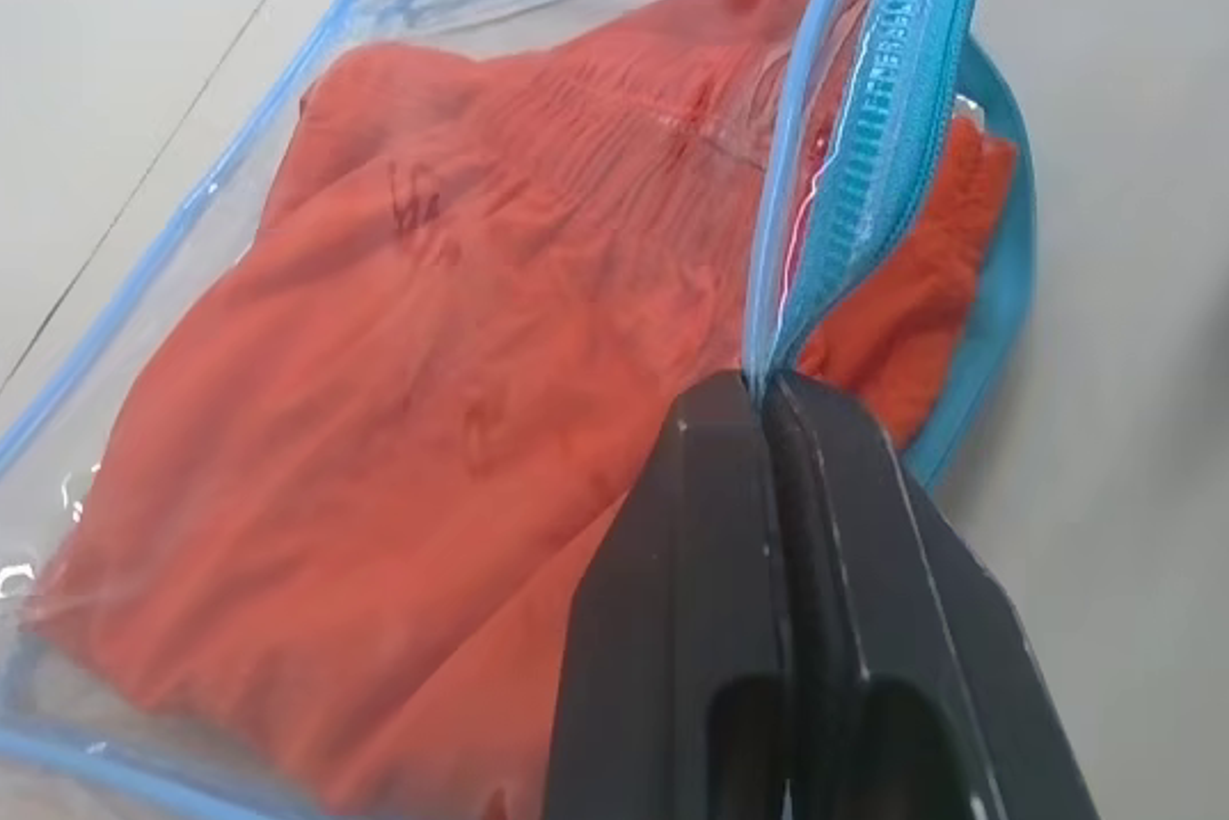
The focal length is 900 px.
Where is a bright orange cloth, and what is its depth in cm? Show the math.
Location: (378, 452)
Endpoints: (266, 754), (574, 39)
Size in the image = sqrt((574 - 266)**2 + (754 - 39)**2) = 779 px
Actual size ~ 16.0 cm
Depth = focal length * actual size / size in the image = 900 * 16.0 / 779 = 18.5 cm
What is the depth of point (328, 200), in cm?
20.7
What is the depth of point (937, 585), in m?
0.063
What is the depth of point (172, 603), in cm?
16.9
